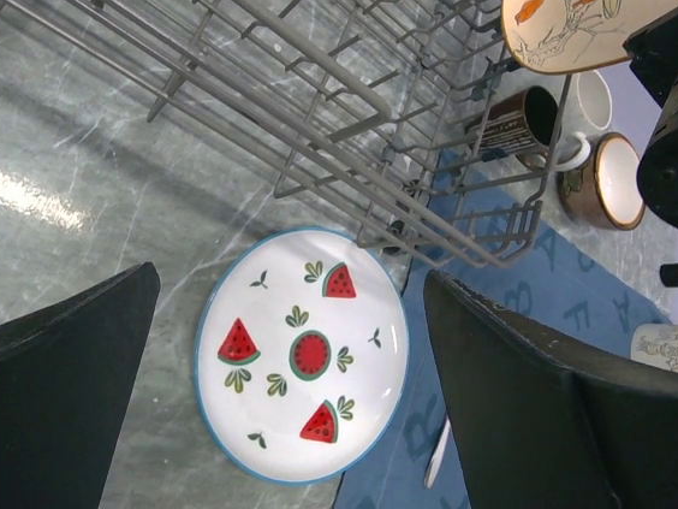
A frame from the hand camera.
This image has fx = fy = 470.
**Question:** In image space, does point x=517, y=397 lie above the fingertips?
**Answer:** no

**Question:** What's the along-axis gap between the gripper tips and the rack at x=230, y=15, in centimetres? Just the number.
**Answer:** 31.6

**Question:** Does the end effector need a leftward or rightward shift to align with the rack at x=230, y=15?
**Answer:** left

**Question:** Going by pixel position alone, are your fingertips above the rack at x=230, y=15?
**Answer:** no

